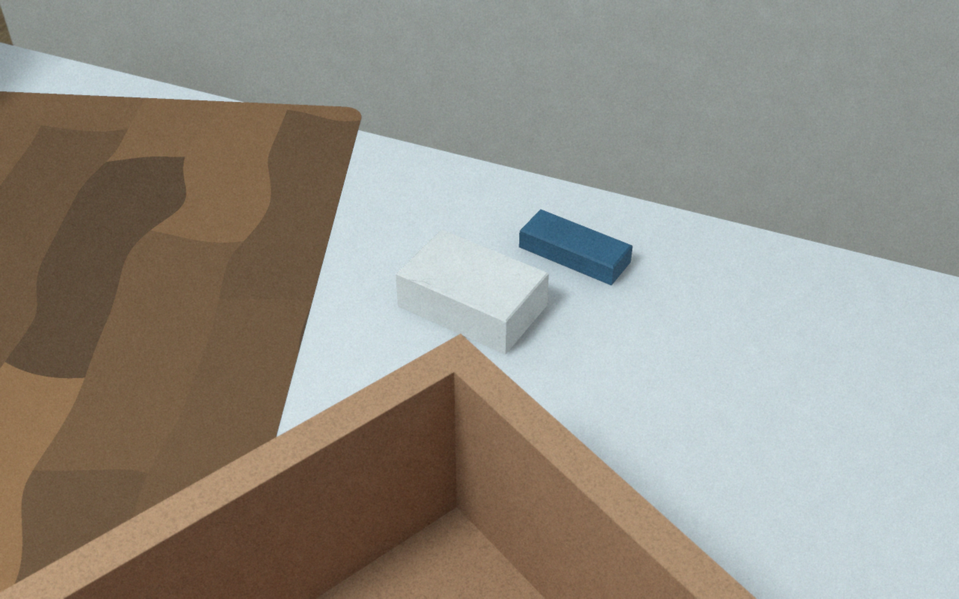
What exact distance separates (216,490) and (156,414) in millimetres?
131

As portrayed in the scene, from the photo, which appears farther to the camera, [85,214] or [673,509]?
[85,214]

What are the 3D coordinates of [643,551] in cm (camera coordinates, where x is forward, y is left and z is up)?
(31.5, -4.6, -7.0)

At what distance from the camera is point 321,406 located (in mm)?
451

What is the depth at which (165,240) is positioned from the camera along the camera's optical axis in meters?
0.525

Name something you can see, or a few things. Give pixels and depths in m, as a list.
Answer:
- block [473,290]: 0.471 m

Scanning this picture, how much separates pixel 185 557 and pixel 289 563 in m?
0.045

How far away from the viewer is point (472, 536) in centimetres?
40.3

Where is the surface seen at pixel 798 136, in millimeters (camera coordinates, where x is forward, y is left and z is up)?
(752, -212, 108)

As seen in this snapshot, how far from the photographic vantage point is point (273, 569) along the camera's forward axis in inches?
14.11

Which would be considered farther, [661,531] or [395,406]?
[395,406]

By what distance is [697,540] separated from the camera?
0.406 meters

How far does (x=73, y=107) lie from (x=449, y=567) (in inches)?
13.93

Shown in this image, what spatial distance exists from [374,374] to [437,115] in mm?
430

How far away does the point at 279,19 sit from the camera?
0.857m

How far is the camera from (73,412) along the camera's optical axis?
44.9 cm

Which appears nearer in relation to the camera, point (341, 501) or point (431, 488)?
point (341, 501)

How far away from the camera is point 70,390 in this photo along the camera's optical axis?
457 millimetres
